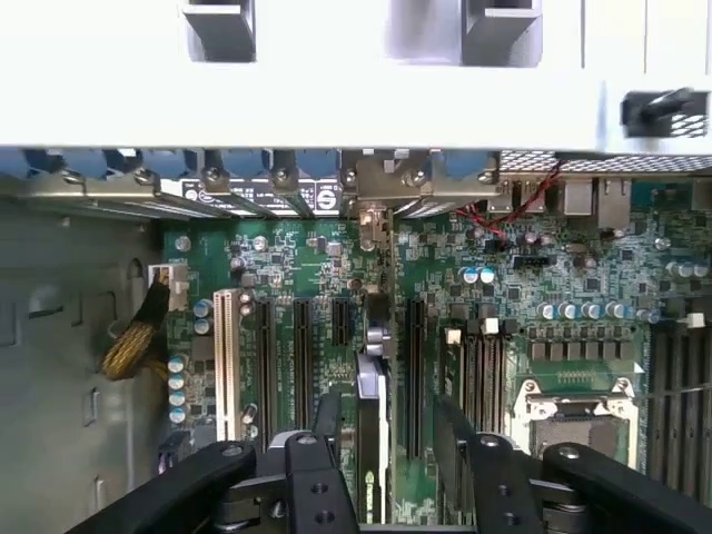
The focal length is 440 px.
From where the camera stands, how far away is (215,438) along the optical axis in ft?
0.776

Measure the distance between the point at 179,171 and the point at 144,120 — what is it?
3.5 cm

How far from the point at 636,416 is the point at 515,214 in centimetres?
14.2

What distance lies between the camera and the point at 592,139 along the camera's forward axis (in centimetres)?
9.2

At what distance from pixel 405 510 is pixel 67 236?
222mm

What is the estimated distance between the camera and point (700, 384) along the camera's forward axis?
253 millimetres

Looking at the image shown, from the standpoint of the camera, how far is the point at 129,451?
21.1 centimetres

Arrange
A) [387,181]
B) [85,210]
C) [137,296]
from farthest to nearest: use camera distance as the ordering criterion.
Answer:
1. [137,296]
2. [85,210]
3. [387,181]

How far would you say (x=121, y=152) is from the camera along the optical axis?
0.123 meters

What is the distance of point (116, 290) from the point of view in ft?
0.662

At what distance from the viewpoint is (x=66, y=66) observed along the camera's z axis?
83 millimetres

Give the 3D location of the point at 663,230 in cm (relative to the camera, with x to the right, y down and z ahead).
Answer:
(17.8, -2.4, 25.0)

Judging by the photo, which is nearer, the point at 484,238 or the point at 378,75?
the point at 378,75

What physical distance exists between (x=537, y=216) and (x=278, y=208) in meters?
0.144

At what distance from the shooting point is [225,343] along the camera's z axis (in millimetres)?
231

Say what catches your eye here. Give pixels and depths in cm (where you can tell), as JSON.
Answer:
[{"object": "motherboard", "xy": [579, 279], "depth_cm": 24.8}, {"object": "gpu", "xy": [373, 401]}]

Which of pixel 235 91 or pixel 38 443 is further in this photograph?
pixel 38 443

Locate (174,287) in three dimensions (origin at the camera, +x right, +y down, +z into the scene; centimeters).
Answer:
(-9.0, 0.8, 21.7)
